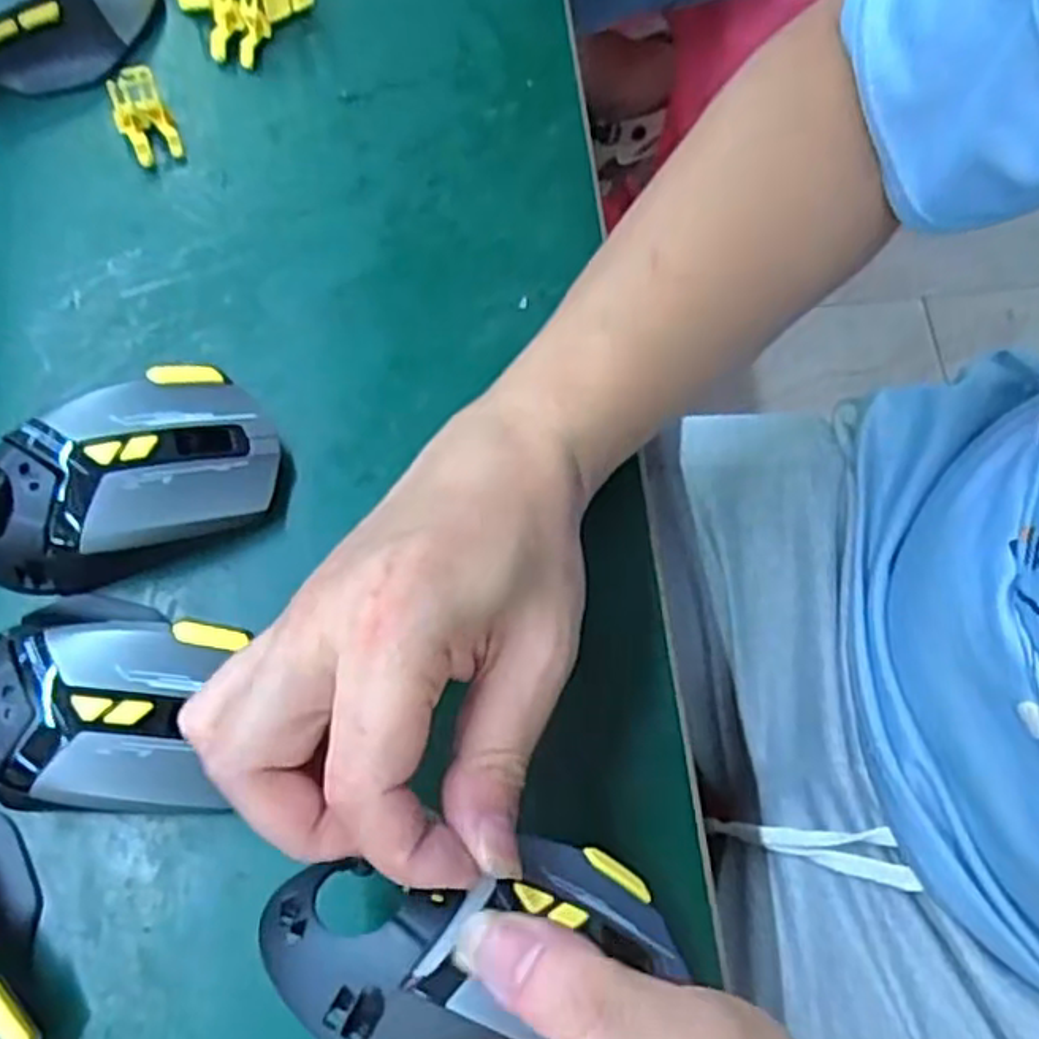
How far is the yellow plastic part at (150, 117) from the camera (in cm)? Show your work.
Edges: (128, 66), (174, 163)
Actual span ≈ 4.6 cm
Apparent span = √((174 − 128)² + (163 − 66)²) = 107 px
Focal length ≈ 920 px
Depth = focal length × actual span ÷ apparent span = 920 × 4.6 ÷ 107 = 39.6 cm
